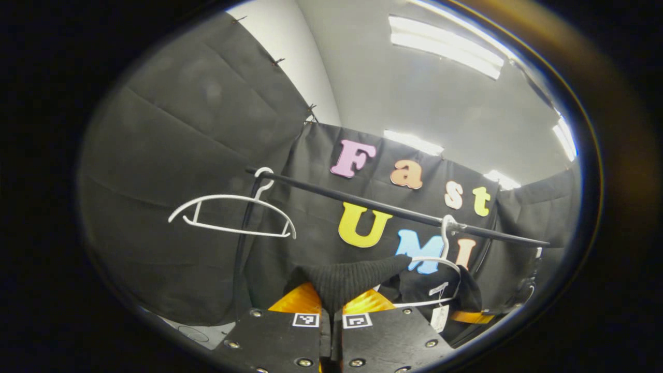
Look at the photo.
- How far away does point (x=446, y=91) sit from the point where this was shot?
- 139.4 cm
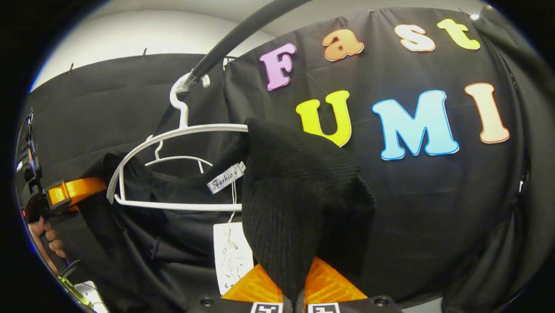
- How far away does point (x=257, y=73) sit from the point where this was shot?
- 119.7 cm
